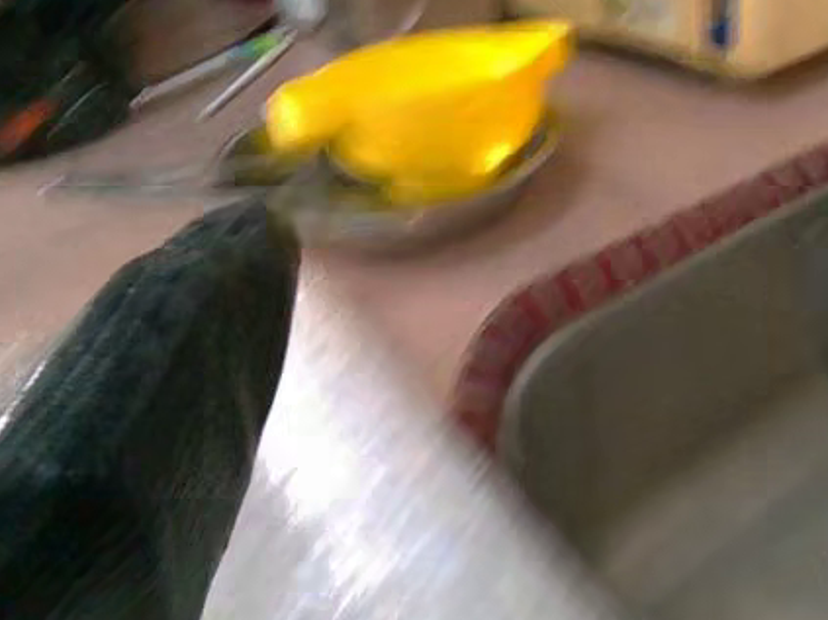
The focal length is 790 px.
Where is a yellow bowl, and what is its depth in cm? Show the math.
Position in the image: (423, 114)
Edges: (270, 137), (546, 102)
Size in the image = sqrt((546 - 270)**2 + (137 - 102)**2) = 278 px
Real size ~ 12.2 cm
Distance from the camera = focal length * real size / size in the image = 790 * 12.2 / 278 = 34.7 cm
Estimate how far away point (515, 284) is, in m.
0.307
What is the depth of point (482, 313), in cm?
29.3
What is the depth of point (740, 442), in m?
0.393
